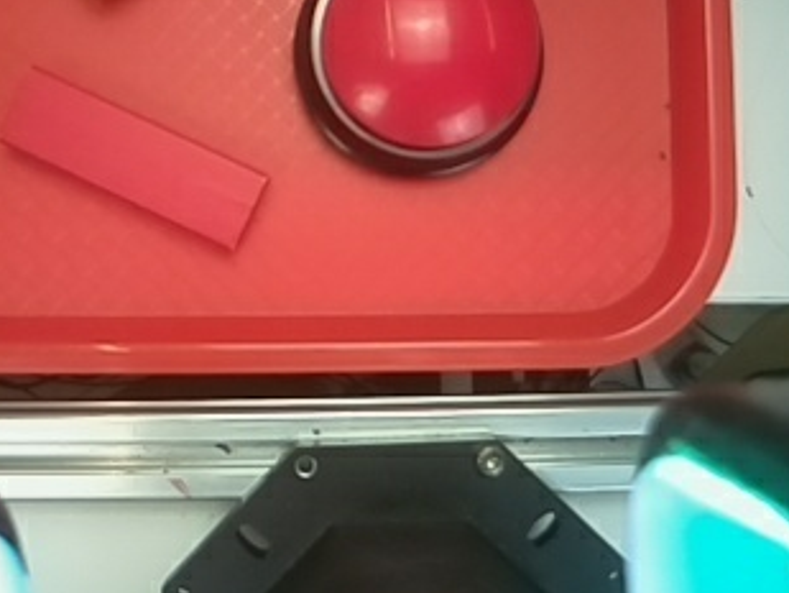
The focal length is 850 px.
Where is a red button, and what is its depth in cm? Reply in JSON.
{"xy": [422, 49], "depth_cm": 25.9}
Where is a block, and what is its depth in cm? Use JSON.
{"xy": [134, 154], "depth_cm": 27.2}
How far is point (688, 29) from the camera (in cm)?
28.4
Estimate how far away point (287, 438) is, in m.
0.267
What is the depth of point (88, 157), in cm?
27.2
